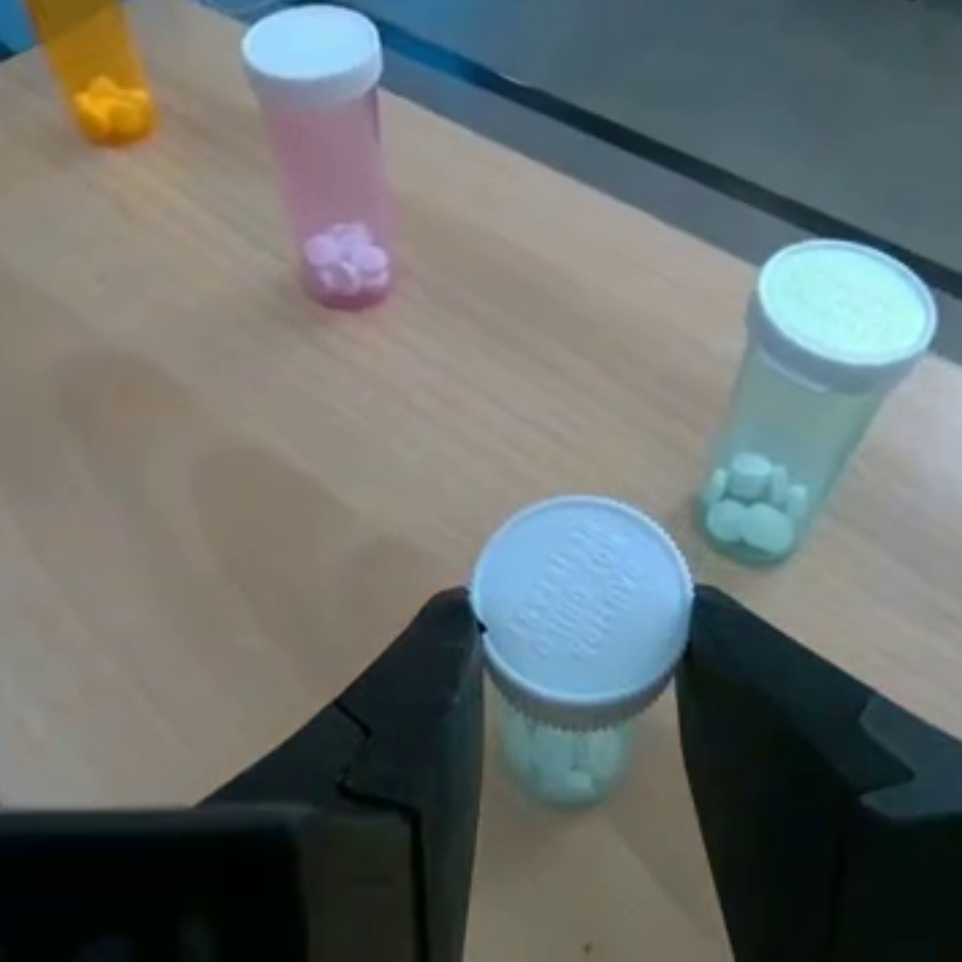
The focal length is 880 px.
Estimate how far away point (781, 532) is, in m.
0.170
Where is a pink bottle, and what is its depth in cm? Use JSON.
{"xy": [310, 50], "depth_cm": 16.7}
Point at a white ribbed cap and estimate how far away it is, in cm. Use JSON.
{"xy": [841, 310], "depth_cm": 12.9}
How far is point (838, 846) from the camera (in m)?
0.061
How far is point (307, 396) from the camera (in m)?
0.198
